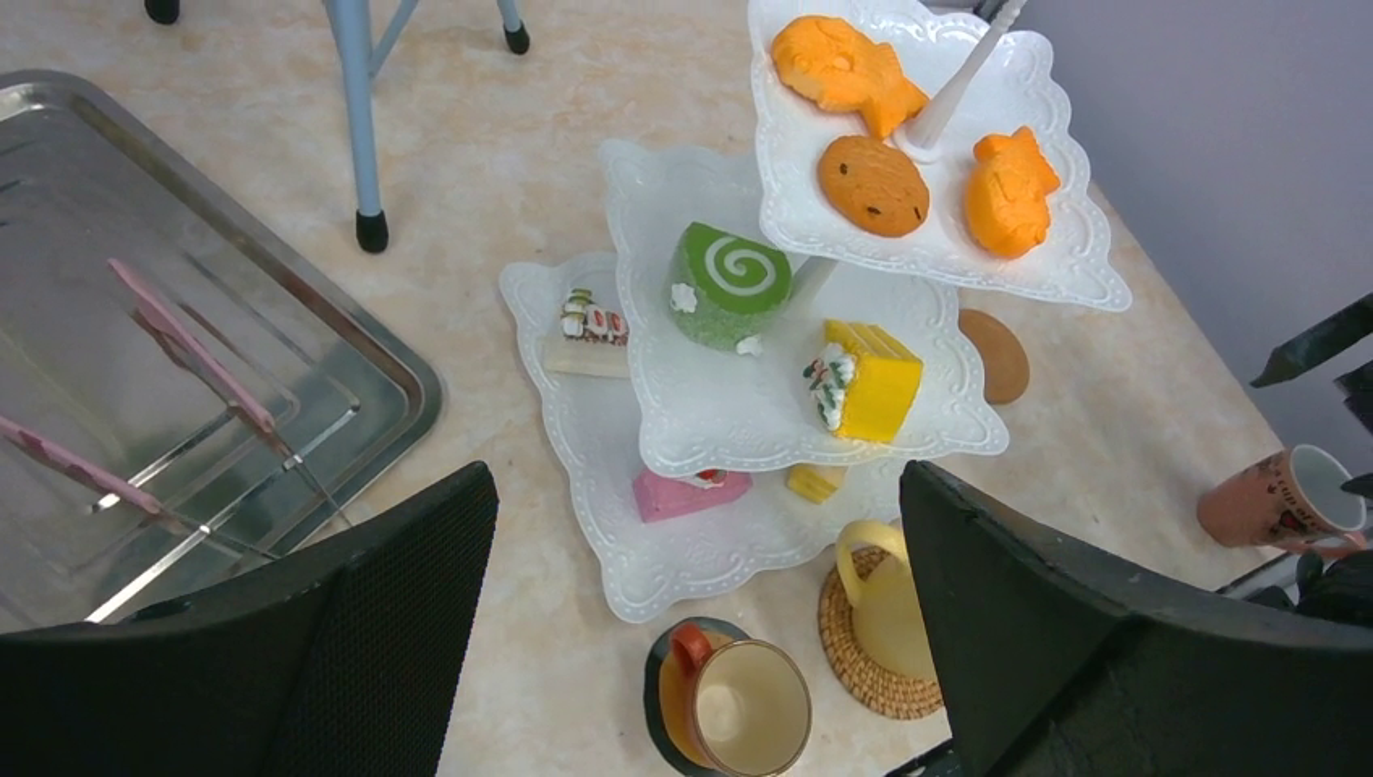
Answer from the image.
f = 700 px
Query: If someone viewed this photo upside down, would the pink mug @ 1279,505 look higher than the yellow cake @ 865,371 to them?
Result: yes
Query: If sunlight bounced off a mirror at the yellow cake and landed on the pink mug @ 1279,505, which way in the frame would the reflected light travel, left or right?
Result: right
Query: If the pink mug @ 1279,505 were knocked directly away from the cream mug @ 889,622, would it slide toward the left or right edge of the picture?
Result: right
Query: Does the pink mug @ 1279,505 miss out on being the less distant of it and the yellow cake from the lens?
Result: yes
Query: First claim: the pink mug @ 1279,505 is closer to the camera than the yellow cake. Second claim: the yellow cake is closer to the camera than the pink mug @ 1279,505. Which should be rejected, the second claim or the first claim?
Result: the first claim
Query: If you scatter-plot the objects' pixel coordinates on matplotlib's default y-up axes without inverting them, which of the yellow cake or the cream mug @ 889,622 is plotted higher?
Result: the cream mug
